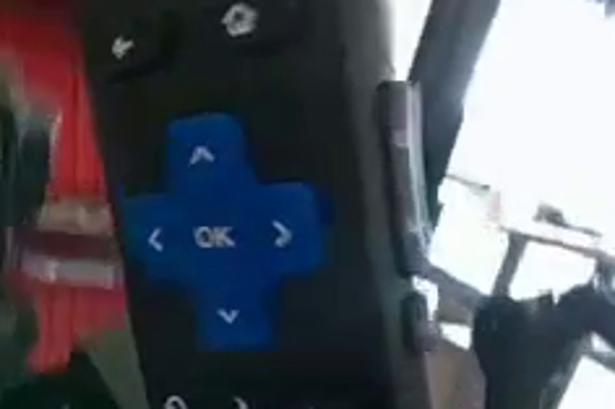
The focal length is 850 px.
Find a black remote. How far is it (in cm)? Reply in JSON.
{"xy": [251, 102], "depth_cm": 9.3}
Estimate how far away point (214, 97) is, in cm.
9.4
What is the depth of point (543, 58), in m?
3.352
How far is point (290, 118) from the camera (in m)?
0.092
